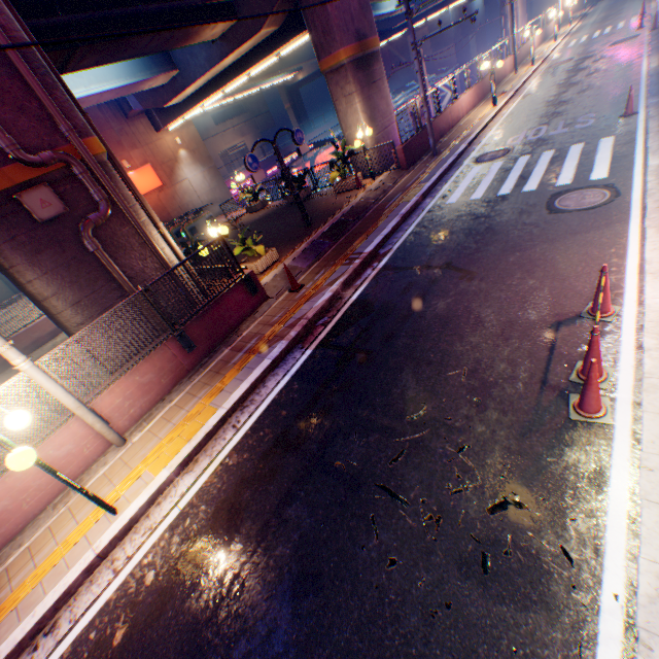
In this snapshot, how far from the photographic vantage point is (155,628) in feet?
13.0

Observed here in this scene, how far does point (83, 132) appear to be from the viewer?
7.17 meters

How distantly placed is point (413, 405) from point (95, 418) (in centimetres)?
589

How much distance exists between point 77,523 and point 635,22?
40975 millimetres

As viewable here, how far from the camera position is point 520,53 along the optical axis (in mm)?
27234

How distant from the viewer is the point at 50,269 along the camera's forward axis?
696cm

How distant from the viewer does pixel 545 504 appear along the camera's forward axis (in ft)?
11.3

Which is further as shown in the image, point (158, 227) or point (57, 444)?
point (158, 227)

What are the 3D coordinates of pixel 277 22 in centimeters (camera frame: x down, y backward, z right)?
(-1328, -1423, -225)

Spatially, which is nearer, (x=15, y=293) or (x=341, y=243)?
(x=341, y=243)

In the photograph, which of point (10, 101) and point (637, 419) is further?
point (10, 101)

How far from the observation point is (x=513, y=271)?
671 cm

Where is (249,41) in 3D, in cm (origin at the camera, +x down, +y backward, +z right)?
(-1275, -1460, -354)

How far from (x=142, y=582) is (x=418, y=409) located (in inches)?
177

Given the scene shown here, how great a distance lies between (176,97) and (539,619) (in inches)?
981

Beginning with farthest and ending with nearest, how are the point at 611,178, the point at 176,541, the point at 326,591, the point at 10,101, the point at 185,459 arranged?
the point at 611,178 → the point at 10,101 → the point at 185,459 → the point at 176,541 → the point at 326,591

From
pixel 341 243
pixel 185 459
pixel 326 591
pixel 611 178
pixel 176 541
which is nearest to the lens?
pixel 326 591

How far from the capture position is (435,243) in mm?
8922

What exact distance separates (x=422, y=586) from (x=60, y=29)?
16010 mm

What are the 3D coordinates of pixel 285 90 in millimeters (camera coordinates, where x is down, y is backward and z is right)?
(-36124, -49719, -6603)

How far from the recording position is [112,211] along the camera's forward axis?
772 centimetres

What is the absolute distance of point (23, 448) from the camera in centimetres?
412

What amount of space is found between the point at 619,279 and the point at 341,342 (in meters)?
4.95
